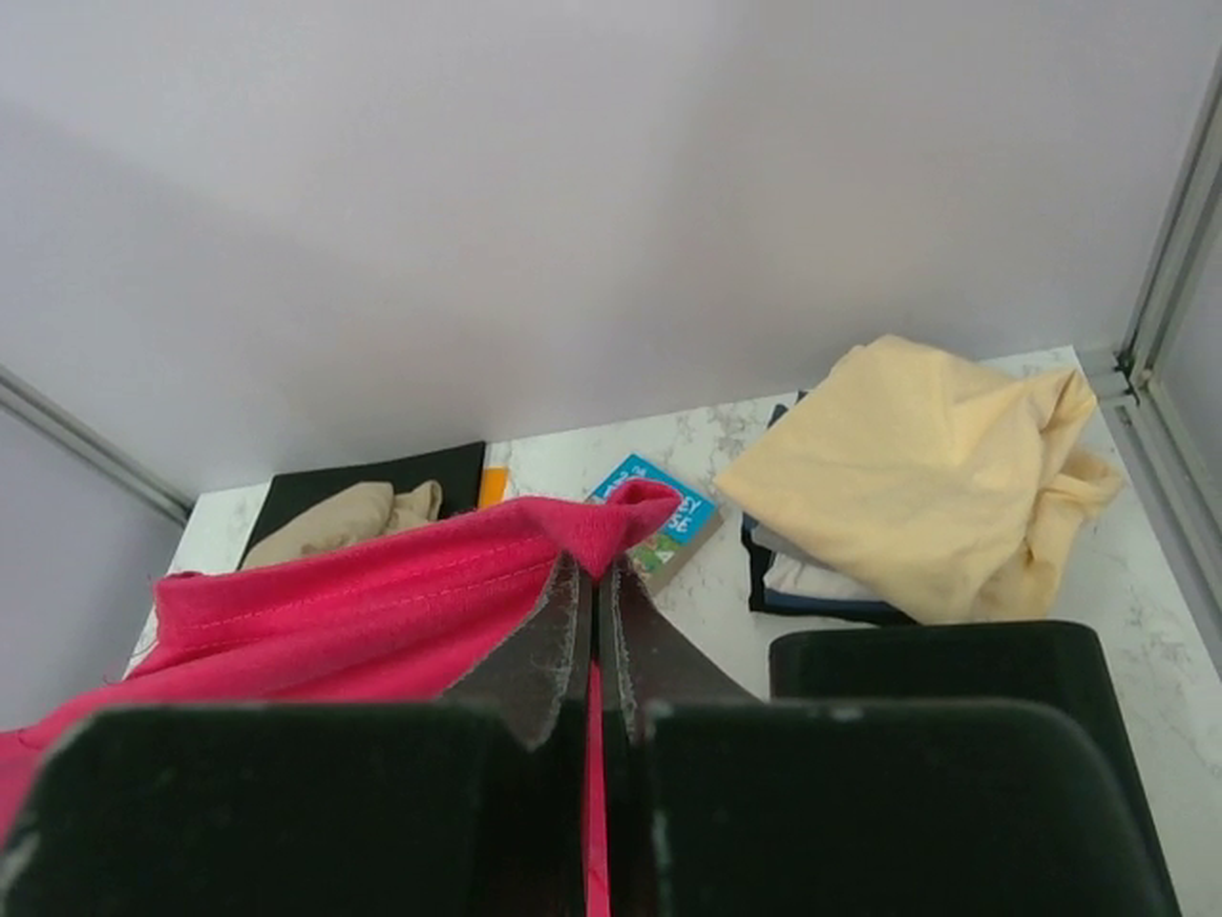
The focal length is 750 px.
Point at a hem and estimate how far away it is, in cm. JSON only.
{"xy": [594, 568], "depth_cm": 13.2}
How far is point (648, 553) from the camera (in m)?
0.731
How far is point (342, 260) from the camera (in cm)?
70.0
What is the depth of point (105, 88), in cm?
57.2
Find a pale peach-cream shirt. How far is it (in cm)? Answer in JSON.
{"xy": [936, 469], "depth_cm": 59.4}
